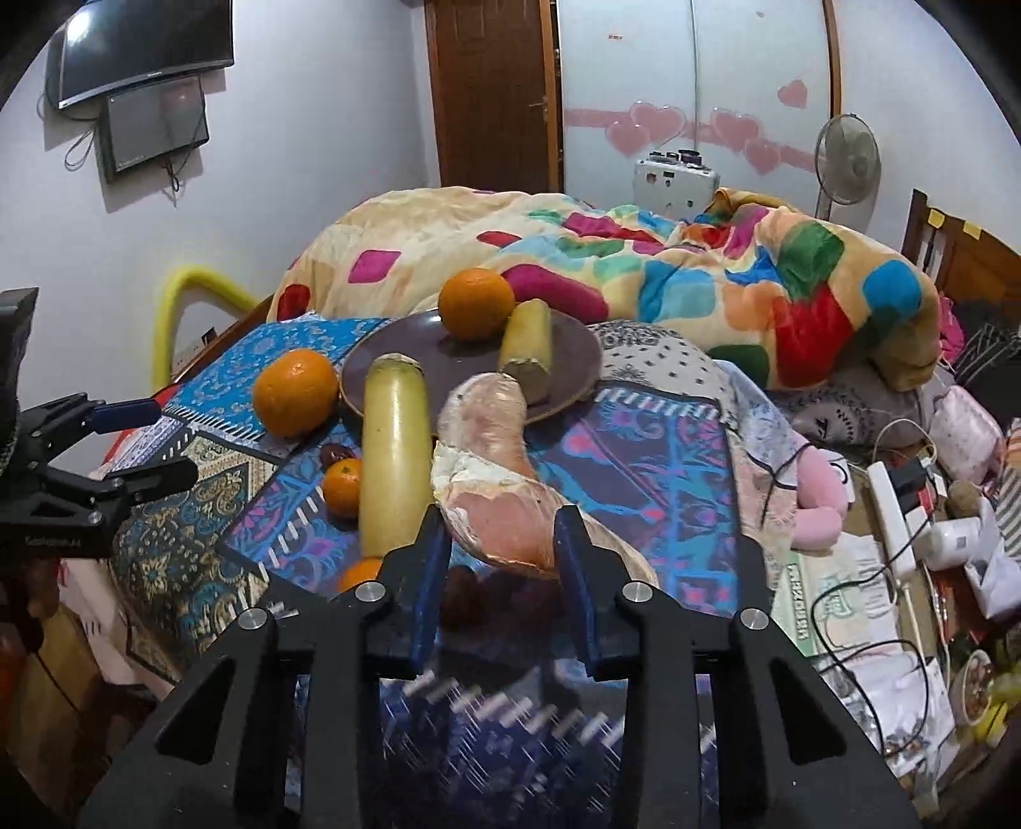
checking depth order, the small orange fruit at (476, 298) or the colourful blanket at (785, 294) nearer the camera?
Going with the small orange fruit.
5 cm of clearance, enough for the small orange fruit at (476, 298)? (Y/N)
N
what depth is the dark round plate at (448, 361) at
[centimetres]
The depth is 31 cm.
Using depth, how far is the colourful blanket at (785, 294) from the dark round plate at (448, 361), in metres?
About 0.53 m.
